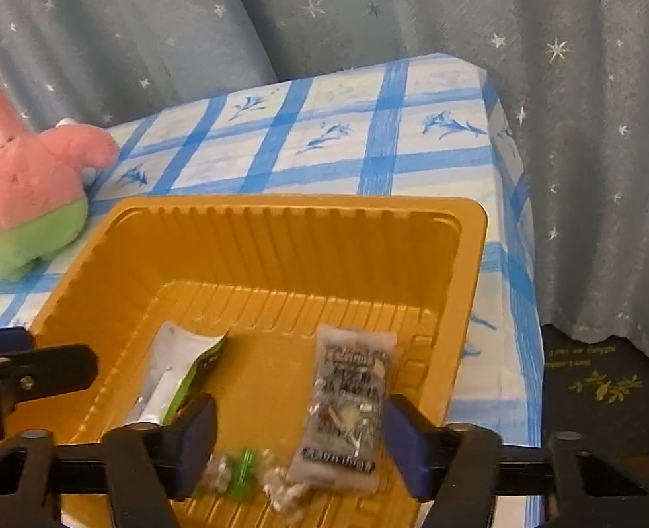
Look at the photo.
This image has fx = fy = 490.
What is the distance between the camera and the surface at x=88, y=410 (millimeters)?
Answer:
313 mm.
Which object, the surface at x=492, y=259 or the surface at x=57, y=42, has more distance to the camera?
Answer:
The surface at x=57, y=42.
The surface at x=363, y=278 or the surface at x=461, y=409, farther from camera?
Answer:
The surface at x=363, y=278.
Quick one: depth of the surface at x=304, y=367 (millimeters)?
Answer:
292 mm.
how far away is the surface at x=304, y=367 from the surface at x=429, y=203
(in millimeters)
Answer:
121 mm.
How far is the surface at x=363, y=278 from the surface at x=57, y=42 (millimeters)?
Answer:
681 mm.
